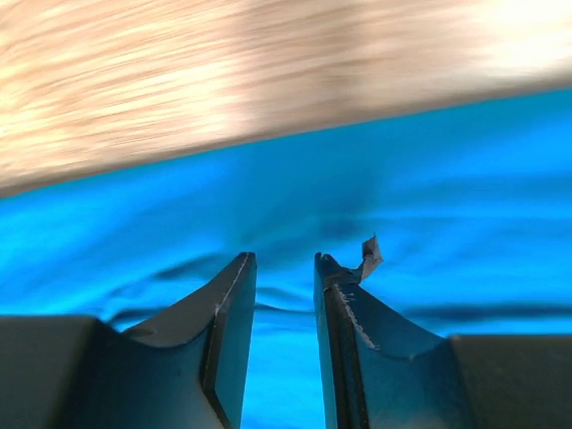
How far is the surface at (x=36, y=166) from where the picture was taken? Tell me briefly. 7.1 in from the camera.
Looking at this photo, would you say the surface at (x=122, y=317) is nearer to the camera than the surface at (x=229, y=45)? no
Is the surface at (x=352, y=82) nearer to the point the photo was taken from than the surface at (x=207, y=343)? no
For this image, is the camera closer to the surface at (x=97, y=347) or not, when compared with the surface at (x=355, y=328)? yes
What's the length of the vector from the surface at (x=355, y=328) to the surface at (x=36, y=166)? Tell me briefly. About 6.7 in apart.
